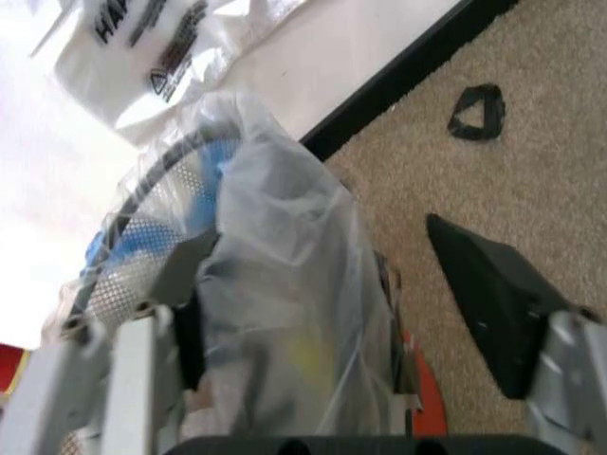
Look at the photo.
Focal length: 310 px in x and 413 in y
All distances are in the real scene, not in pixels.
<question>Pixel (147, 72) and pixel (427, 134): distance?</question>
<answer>They're about 35.1 cm apart.</answer>
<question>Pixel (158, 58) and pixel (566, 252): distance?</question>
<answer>They're about 44.2 cm apart.</answer>
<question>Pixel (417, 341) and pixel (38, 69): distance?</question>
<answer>They're about 49.1 cm apart.</answer>
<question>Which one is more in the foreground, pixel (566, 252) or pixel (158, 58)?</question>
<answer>Pixel (566, 252) is nearer.</answer>
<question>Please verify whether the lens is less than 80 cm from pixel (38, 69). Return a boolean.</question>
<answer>True</answer>
